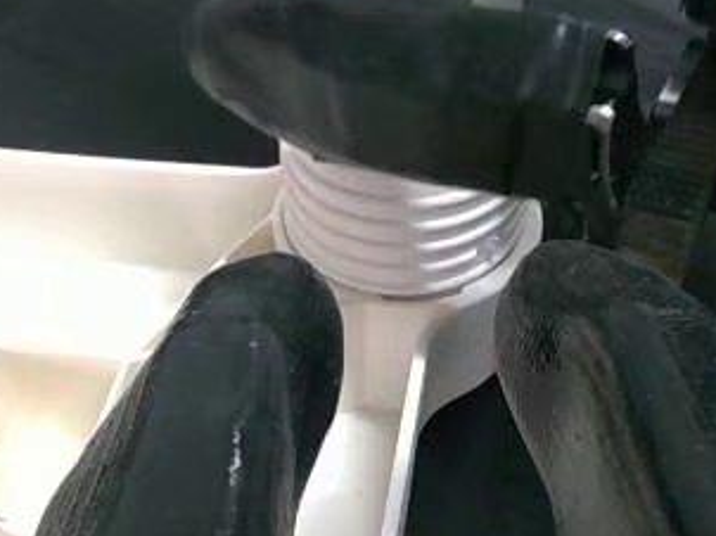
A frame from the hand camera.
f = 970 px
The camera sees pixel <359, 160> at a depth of 13.0 centimeters.
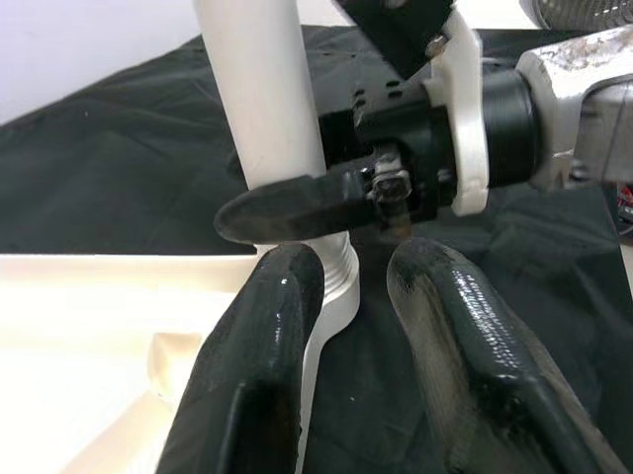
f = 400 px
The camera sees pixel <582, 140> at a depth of 15.1 centimeters.
